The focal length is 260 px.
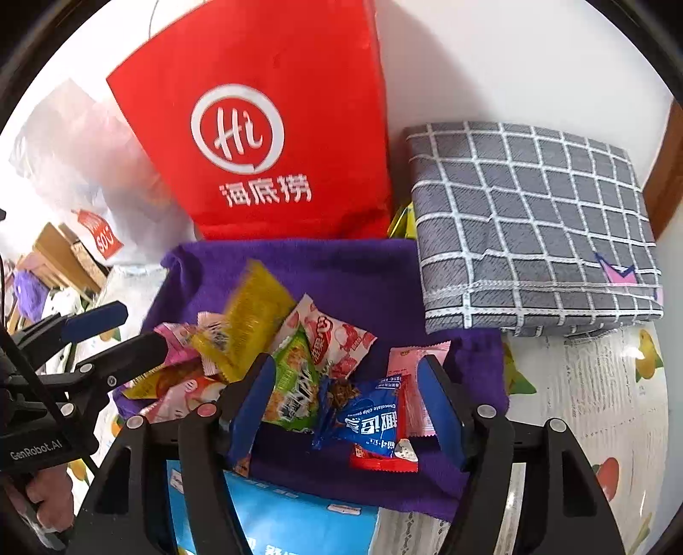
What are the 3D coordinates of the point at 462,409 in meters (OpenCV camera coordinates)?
(0.038, 0.039, 0.073)

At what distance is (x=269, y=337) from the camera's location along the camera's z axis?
0.175 meters

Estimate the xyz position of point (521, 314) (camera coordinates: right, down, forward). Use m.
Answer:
(0.125, 0.017, 0.159)

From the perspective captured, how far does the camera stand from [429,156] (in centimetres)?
23.4

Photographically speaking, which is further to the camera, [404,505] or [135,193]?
[135,193]

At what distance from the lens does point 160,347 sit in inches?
4.29

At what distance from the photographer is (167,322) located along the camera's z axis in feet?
0.815

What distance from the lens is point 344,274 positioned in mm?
254

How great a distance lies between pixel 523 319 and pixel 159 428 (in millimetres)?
213

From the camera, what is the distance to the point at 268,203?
0.232 metres

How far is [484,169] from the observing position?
0.221 m

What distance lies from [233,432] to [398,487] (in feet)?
0.443

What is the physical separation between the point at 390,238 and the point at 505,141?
0.177 meters

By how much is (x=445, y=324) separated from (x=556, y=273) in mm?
113

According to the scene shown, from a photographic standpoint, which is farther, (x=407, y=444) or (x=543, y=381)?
(x=543, y=381)

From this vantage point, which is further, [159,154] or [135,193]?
[135,193]

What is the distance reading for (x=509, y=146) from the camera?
215 millimetres

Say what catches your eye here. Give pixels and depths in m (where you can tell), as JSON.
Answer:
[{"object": "green packet", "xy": [294, 384], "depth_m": 0.155}, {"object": "red packet", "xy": [384, 459], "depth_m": 0.148}, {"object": "blue cookie packet", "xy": [367, 422], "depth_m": 0.144}, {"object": "fruit-printed newspaper", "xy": [597, 384]}, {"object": "folded grey checked cloth", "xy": [529, 226], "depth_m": 0.190}]
